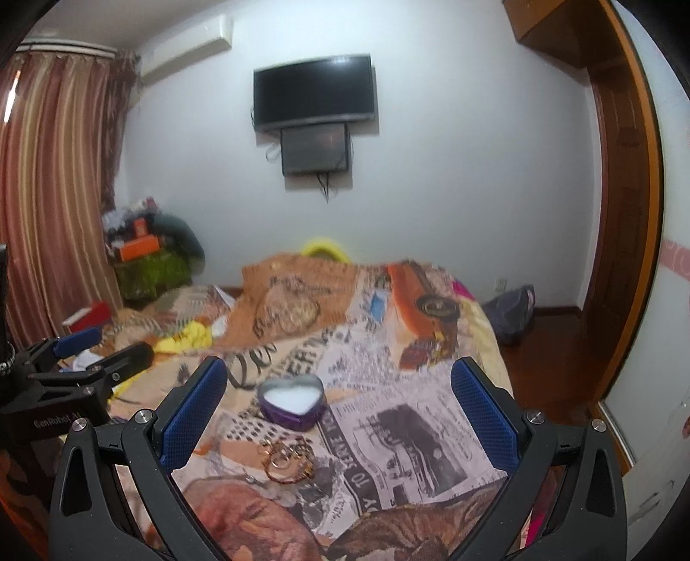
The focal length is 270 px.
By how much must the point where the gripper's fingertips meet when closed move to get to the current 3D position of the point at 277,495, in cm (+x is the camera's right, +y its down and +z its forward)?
(-6.0, 17.5, 7.3)

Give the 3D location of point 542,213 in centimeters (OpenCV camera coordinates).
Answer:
(138.9, -47.9, 135.2)

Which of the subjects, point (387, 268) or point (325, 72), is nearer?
point (387, 268)

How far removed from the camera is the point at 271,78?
1227mm

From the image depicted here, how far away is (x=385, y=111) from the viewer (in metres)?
1.300

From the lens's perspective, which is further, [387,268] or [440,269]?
[387,268]

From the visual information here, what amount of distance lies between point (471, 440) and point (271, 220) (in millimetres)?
1613

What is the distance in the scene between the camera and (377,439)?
0.304 meters

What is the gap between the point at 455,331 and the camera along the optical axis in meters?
0.678

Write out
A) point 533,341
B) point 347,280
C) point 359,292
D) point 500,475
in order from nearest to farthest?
point 500,475 → point 359,292 → point 347,280 → point 533,341

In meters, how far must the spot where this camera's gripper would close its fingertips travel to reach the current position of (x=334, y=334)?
0.462

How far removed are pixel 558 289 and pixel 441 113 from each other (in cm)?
154.3

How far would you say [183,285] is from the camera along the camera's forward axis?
1.757m

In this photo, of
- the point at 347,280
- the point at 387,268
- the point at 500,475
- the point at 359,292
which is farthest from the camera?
the point at 387,268

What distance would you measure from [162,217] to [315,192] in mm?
1033

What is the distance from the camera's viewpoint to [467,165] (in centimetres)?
134.5

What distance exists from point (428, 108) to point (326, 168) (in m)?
0.722

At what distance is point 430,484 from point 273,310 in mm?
655

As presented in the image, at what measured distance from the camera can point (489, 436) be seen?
75mm

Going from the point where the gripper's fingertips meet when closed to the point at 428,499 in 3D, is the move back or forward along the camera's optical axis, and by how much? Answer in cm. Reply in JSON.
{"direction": "forward", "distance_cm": 7.5}

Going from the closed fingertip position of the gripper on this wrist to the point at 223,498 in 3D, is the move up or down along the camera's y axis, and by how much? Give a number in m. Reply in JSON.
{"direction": "down", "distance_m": 0.184}

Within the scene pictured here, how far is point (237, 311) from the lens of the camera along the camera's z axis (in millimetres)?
845

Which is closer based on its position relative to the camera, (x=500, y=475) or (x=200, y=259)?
(x=500, y=475)

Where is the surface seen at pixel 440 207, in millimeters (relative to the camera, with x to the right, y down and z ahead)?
(624, -466, 1470)

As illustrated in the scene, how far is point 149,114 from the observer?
1.415m

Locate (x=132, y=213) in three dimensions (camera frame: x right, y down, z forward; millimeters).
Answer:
(-1381, -483, 1371)

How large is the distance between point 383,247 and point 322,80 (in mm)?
1102
